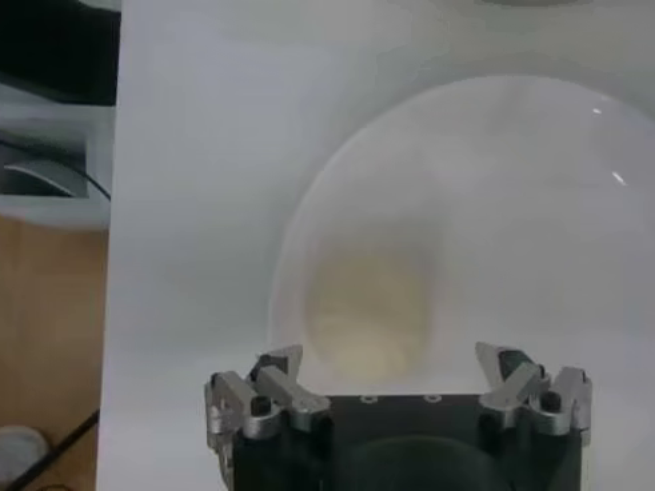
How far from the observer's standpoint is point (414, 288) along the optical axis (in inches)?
11.37

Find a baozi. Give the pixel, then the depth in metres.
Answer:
(367, 311), 0.290 metres

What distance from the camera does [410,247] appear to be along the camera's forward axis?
29.0 centimetres

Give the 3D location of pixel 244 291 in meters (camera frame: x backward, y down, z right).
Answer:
(-0.299, 0.031, -0.054)

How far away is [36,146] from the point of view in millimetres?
828

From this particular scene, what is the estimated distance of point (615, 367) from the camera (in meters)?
0.280

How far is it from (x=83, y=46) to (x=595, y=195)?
80.1cm

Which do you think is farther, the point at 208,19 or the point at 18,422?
the point at 18,422

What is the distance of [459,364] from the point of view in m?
0.287

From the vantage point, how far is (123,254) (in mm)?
307

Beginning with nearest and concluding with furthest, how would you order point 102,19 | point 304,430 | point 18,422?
point 304,430, point 102,19, point 18,422

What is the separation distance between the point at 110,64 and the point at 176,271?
0.651 m

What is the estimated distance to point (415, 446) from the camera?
0.134 meters

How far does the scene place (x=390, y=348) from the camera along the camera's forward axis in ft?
0.945

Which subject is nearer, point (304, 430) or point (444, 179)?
point (304, 430)

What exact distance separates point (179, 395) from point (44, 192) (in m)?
0.693

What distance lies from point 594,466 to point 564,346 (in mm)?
84

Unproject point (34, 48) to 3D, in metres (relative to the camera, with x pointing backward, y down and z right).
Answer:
(-0.702, -0.293, -0.435)
